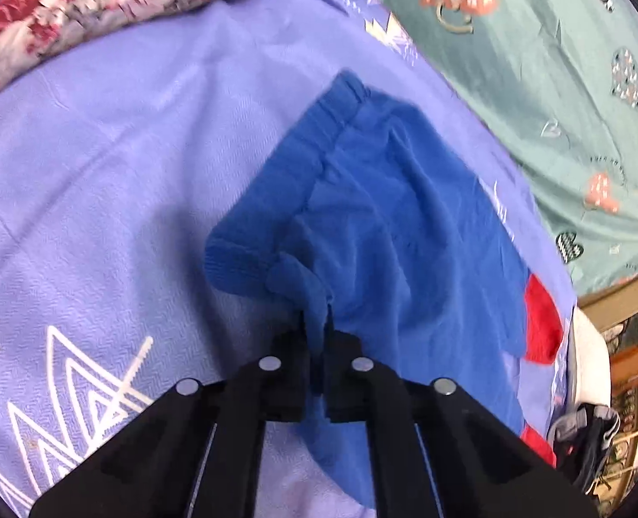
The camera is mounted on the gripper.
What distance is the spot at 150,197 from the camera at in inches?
4.8

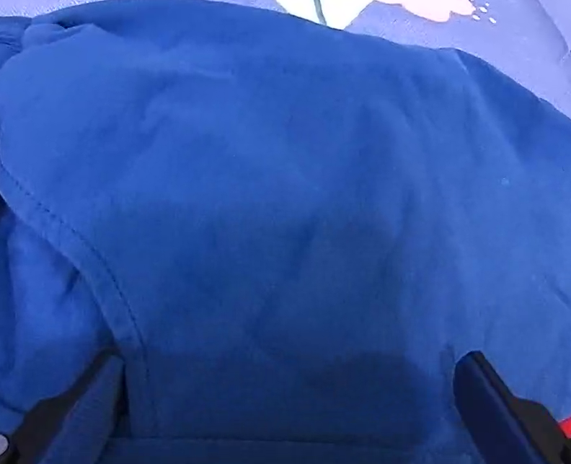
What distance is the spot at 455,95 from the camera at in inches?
7.3

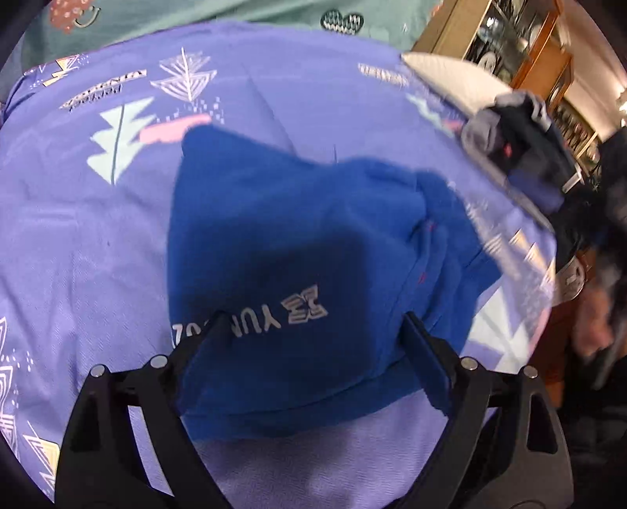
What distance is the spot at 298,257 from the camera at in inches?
4.9

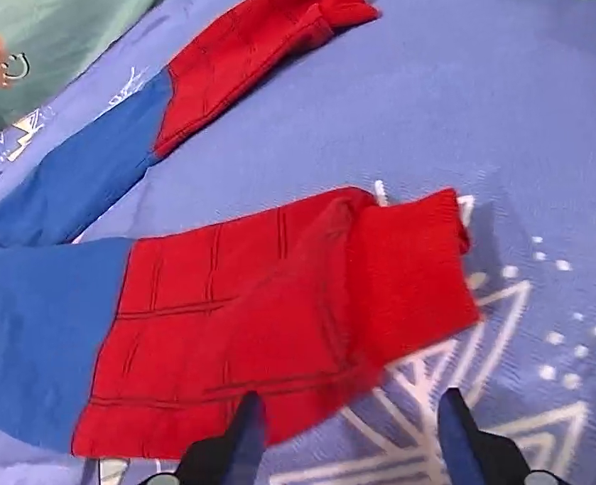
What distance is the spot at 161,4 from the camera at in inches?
23.6

